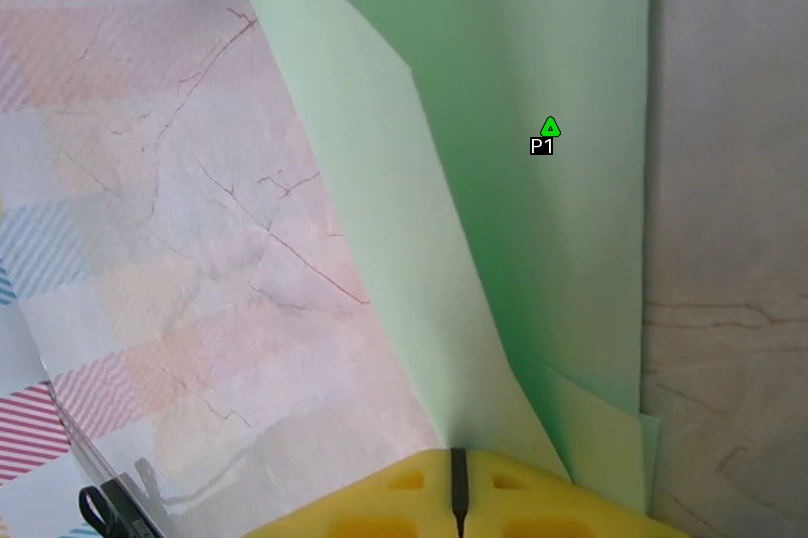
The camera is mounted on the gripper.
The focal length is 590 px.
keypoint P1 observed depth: 62mm
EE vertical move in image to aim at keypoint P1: Up
